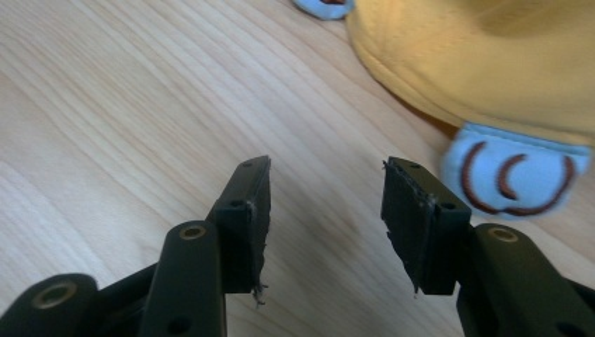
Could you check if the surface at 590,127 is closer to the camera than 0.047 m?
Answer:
no
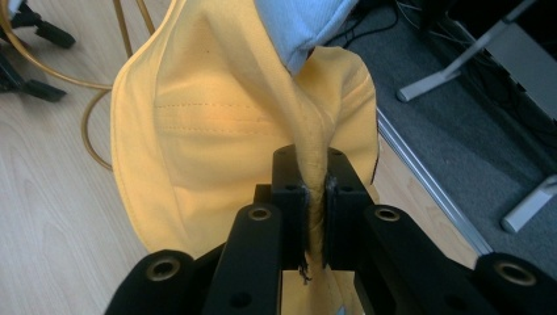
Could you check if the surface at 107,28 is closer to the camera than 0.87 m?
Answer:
yes
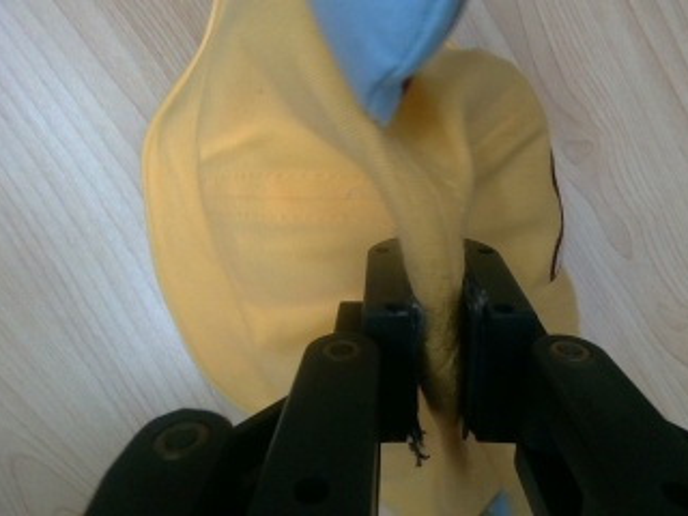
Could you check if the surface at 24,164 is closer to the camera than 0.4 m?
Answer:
yes
